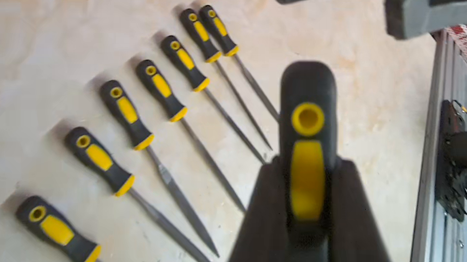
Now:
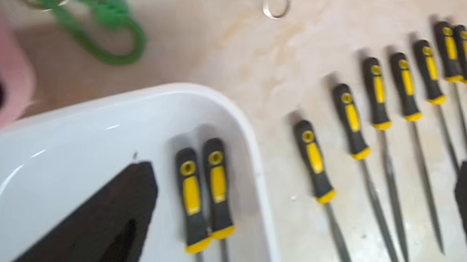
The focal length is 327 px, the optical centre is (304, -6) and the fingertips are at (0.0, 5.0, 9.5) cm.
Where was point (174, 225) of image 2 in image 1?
out of view
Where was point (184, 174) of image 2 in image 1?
out of view
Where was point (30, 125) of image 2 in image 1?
out of view
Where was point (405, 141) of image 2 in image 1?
[179, 140]
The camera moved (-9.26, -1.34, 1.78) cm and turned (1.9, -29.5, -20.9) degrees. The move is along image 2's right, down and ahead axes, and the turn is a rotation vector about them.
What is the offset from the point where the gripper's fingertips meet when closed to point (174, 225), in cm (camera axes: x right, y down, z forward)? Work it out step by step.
Match in image 1: out of view, so can't triangulate
Estimated depth ≈ 22.8 cm
Right of the camera ≈ -9.1 cm
Down from the camera ≈ 15.1 cm
Offset = (right, down, depth) - fingertips = (-9.1, 15.1, 22.8) - (0.0, 5.0, 9.5) = (-9.1, 10.1, 13.3) cm
If I closed now, would that point be between the fingertips? no
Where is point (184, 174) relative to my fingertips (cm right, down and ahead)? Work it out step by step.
Match in image 1: out of view, so can't triangulate
Estimated depth ≈ 22.6 cm
Right of the camera ≈ -8.3 cm
Down from the camera ≈ 11.6 cm
Offset = (right, down, depth) - fingertips = (-8.3, 11.6, 22.6) - (0.0, 5.0, 9.5) = (-8.3, 6.6, 13.1) cm
If I closed now, would that point be between the fingertips? no
